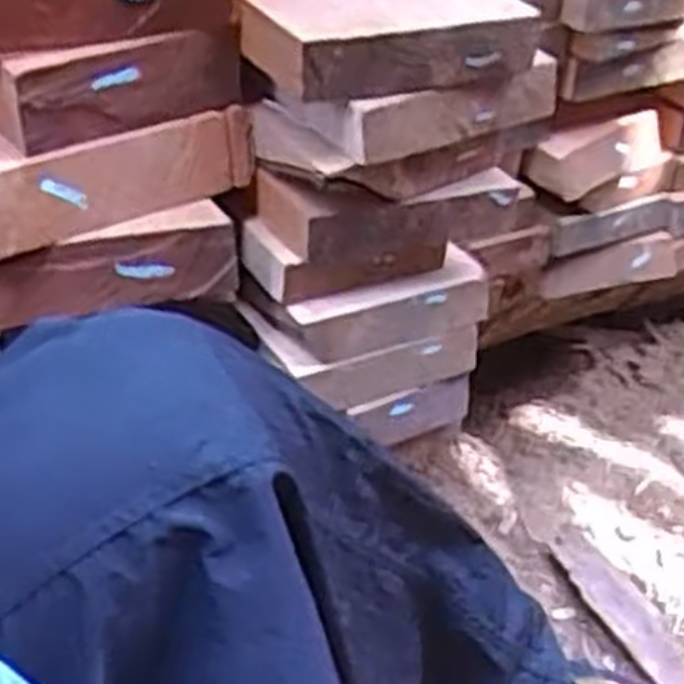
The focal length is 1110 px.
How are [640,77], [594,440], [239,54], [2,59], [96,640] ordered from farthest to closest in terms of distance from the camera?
[594,440], [640,77], [239,54], [2,59], [96,640]

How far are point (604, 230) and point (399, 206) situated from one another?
30.7 cm

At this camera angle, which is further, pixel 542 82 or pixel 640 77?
pixel 640 77

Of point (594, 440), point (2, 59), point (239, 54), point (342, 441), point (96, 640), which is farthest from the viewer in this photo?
point (594, 440)

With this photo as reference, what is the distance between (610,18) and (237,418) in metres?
0.482

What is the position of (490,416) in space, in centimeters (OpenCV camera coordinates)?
(14.1, 7.1, 104.1)

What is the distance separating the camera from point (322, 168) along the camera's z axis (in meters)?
0.553

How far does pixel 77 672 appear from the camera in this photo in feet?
1.165

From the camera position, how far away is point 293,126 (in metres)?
0.579

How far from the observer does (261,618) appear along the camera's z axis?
14.40 inches

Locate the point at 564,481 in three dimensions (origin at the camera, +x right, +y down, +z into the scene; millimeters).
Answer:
(202, 127, 988)

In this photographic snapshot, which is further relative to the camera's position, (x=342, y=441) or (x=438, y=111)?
(x=438, y=111)

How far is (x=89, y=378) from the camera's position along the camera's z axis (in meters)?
0.378

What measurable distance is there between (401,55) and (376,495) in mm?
206

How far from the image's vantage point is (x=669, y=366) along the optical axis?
113.3cm

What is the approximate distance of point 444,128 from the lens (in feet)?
1.845

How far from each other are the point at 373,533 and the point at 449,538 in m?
0.059

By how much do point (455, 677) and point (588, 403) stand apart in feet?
1.902

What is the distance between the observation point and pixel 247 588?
36.4 cm

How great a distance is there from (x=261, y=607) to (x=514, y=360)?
75.9cm

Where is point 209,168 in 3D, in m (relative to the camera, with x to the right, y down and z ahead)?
(-0.067, -0.088, 0.585)

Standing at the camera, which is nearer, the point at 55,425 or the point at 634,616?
the point at 55,425

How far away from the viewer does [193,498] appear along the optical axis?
1.178 feet
